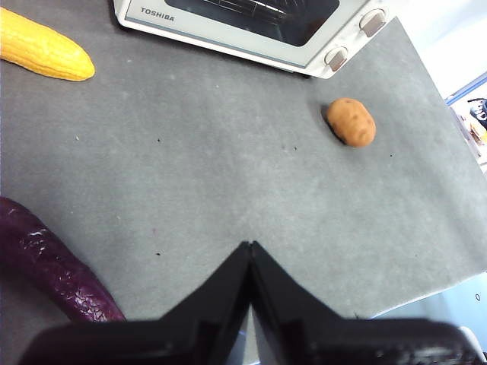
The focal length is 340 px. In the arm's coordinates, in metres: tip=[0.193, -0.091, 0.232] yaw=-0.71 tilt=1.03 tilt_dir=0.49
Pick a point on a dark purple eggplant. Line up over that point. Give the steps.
Dark purple eggplant: pixel (31, 249)
Going straight down, the gripper lands at: (111, 346)
Gap right in the image ~ -0.077 m
Gap up in the image ~ 0.055 m
Image right, in the arm's axes = (cos(yaw), sin(yaw)) = (cos(-0.71), sin(-0.71)) = (0.758, -0.652)
Image up, in the arm's axes = (-sin(yaw), cos(yaw)) = (0.652, 0.758)
Move = gap right * image right + gap up * image up = -0.077 * (0.758, -0.652) + 0.055 * (0.652, 0.758) = (-0.023, 0.092) m
New position = tip + move = (0.193, -0.091) + (-0.023, 0.092) = (0.170, 0.001) m
Length of the move = sqrt((-0.023)**2 + 0.092**2) = 0.095 m
Lined up before moving (within 0.02 m)? 0.095 >= 0.02, so no
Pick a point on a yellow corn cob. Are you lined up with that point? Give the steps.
Yellow corn cob: pixel (31, 45)
Going straight down, the gripper lands at: (111, 346)
Gap right in the image ~ -0.134 m
Gap up in the image ~ 0.250 m
Image right, in the arm's axes = (cos(yaw), sin(yaw)) = (cos(-0.71), sin(-0.71)) = (0.758, -0.652)
Image up, in the arm's axes = (-sin(yaw), cos(yaw)) = (0.652, 0.758)
Move = gap right * image right + gap up * image up = -0.134 * (0.758, -0.652) + 0.250 * (0.652, 0.758) = (0.061, 0.277) m
New position = tip + move = (0.193, -0.091) + (0.061, 0.277) = (0.254, 0.186) m
Length of the move = sqrt(0.061**2 + 0.277**2) = 0.284 m
Lined up (within 0.02 m)? 0.284 >= 0.02, so no
